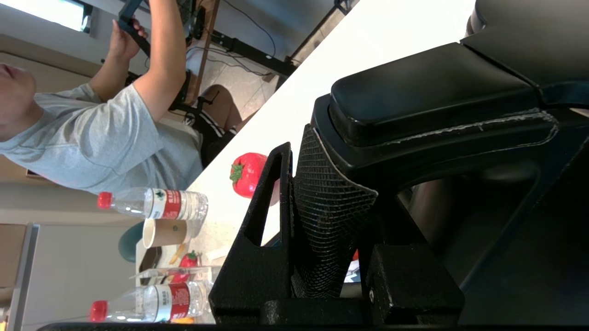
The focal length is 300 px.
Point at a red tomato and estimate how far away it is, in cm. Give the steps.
Location: (248, 163)
Edge pixels: (237, 193), (252, 152)
Size in pixels = sqrt((252 - 237)^2 + (193 - 152)^2) = 44 px
Actual size ≈ 6.9 cm
Distance from the camera = focal length * actual size / size in pixels = 300 * 6.9 / 44 = 47.0 cm
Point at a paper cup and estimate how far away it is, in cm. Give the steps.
Location: (164, 231)
Edge pixels: (143, 234), (187, 228)
Size in pixels = sqrt((187 - 143)^2 + (234 - 228)^2) = 44 px
Actual size ≈ 10.1 cm
Distance from the camera = focal length * actual size / size in pixels = 300 * 10.1 / 44 = 68.9 cm
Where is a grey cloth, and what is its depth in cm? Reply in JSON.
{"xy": [95, 146], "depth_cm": 77.9}
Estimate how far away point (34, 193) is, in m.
1.81
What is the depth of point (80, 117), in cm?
77.6
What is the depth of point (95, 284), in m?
1.73
